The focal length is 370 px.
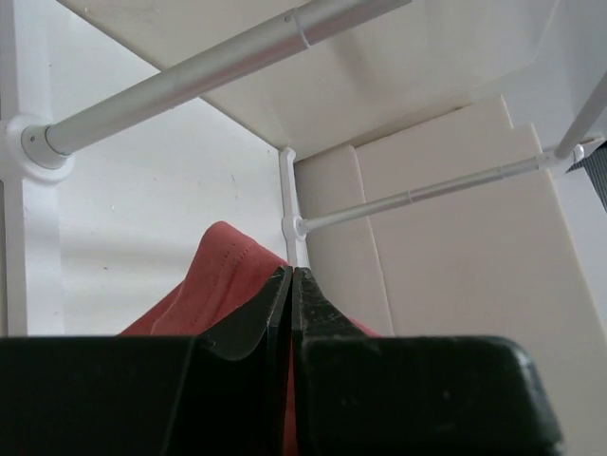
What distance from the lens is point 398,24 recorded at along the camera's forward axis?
0.52 m

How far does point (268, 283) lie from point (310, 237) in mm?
785

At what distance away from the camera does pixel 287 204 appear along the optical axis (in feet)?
2.53

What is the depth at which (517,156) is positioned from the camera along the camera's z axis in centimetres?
74.4

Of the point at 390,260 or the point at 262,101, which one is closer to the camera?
the point at 262,101

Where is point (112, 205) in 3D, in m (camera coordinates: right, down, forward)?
(-0.195, -0.028, 0.371)

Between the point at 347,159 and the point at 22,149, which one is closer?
the point at 22,149

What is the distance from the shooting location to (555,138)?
47.94 inches

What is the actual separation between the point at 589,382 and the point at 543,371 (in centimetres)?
7.0

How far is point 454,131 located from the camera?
31.34 inches

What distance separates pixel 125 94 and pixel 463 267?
2.317 ft

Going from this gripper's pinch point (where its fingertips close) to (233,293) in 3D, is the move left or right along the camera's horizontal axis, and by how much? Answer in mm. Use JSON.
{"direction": "left", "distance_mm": 23}

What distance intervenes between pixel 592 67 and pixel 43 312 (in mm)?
1076

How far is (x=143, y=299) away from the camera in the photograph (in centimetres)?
38.2

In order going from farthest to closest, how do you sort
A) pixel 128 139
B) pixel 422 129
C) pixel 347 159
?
pixel 347 159 > pixel 422 129 > pixel 128 139

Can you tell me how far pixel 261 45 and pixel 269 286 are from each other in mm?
162

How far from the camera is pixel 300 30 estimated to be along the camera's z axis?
211mm

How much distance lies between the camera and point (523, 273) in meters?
0.72

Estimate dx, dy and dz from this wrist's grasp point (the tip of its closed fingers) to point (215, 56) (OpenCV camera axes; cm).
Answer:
(-4.9, -12.4, 7.5)

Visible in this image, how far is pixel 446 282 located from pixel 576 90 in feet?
1.96

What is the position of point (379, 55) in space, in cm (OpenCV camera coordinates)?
(11.7, -28.1, 58.4)

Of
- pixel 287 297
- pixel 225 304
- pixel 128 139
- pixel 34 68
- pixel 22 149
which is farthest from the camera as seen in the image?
pixel 128 139

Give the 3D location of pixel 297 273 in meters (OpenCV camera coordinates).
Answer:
(-0.003, 0.014, 0.135)

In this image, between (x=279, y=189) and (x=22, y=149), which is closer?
(x=22, y=149)

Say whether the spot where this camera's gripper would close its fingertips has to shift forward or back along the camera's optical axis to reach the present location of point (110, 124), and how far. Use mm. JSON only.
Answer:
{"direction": "forward", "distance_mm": 110}

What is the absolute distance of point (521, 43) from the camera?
0.65 m

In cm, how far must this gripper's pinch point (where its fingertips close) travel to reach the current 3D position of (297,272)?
1.5
